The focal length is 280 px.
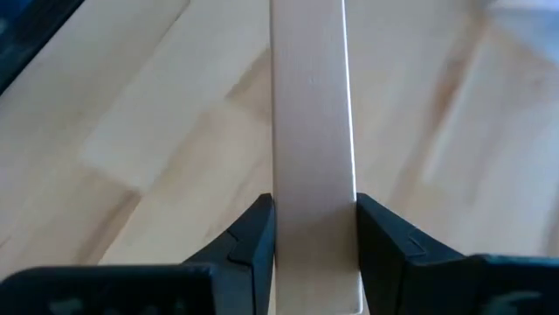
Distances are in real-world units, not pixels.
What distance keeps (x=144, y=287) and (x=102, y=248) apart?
13.4cm

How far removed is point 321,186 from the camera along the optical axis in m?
0.097

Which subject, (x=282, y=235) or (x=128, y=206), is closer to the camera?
(x=282, y=235)

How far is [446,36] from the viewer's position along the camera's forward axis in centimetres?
19.1

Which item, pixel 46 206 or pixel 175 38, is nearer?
pixel 46 206

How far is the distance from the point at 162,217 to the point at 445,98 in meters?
0.185

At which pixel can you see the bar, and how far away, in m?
(312, 122), 0.101 m

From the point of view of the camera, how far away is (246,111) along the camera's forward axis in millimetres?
164

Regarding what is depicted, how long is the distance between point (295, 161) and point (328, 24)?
0.184 ft

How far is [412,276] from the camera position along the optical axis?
2.38 inches

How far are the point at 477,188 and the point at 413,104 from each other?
0.065 metres

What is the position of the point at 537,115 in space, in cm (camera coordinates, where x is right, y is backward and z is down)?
(16.9, -18.9, -2.8)

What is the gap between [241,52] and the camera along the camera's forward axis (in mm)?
170

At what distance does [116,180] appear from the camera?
0.489ft

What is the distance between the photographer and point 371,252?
81mm

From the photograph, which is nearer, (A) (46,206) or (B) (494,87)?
(A) (46,206)

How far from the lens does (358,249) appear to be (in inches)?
3.60

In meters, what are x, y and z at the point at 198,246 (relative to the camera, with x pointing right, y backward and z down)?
(-0.046, -0.149, 0.047)
